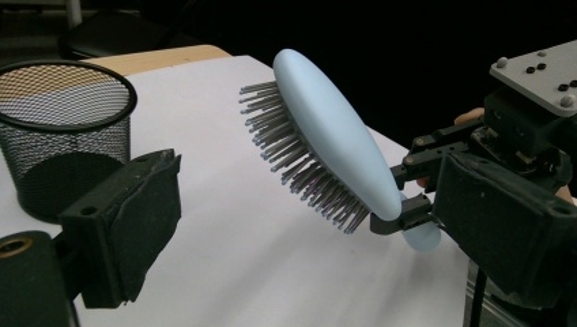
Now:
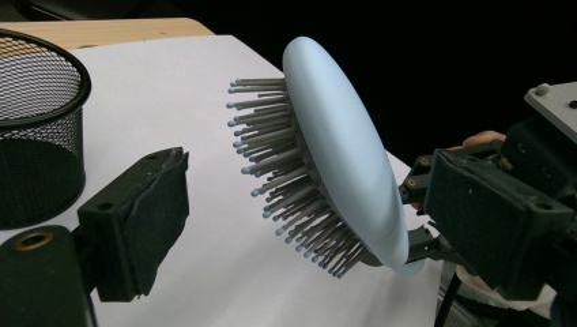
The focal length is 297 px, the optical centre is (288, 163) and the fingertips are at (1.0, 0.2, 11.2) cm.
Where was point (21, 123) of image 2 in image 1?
[80, 128]
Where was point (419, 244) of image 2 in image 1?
[418, 209]
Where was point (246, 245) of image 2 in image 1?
[275, 233]
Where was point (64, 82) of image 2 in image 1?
[114, 98]
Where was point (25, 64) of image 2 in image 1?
[84, 87]
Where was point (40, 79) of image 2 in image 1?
[94, 98]
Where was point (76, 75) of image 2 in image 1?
[125, 91]
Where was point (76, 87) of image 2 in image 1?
[125, 101]
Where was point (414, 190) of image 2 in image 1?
[412, 166]
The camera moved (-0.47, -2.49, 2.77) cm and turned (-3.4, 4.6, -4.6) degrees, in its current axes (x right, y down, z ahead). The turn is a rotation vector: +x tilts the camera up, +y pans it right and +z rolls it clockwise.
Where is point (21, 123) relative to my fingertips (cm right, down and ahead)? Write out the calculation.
Match in image 1: (80, 128)
Lens distortion: small
Corrected for the turn = (80, 128) rotated by (3.4, -4.6, 4.6) degrees = (44, 88)
Parallax in y = 88 − 123 = -35 px
Pixels from centre = 88 − 163 = -75 px
Depth = (focal length × move down − pixels from centre × move ahead) / parallax = (297 × (-2.49) − (-75) × 2.77) / (-35) = (-739.53 − (-207.75)) / (-35) = -531.78 / (-35) = 15.2 cm
Right of the camera ≈ -13.9 cm
Down from the camera ≈ -2.1 cm
Offset = (right, down, depth) − fingertips = (-13.9, -2.1, 15.2) − (1.0, 0.2, 11.2) = (-14.9, -2.3, 4.0) cm
If I closed now, would that point be between the fingertips? no
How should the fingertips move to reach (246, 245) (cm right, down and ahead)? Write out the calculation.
Match in image 1: (275, 233)
Lens distortion: small
Corrected for the turn = (275, 233) rotated by (3.4, -4.6, 4.6) degrees = (246, 213)
Parallax in y = 213 − 245 = -32 px
Pixels from centre = 213 − 163 = 50 px
Depth = (focal length × move down − pixels from centre × move ahead) / parallax = (297 × (-2.49) − 50 × 2.77) / (-32) = (-739.53 − 138.5) / (-32) = -878.03 / (-32) = 27.4 cm
Right of the camera = (x − centre x) × depth / focal length = (246 − 288) × 27.4 / 297 = -3.9 cm
Down from the camera = (y − centre y) × depth / focal length = (245 − 163) × 27.4 / 297 = 7.6 cm
Offset = (right, down, depth) − fingertips = (-3.9, 7.6, 27.4) − (1.0, 0.2, 11.2) = (-4.9, 7.4, 16.2) cm
If I closed now, would that point be between the fingertips? no
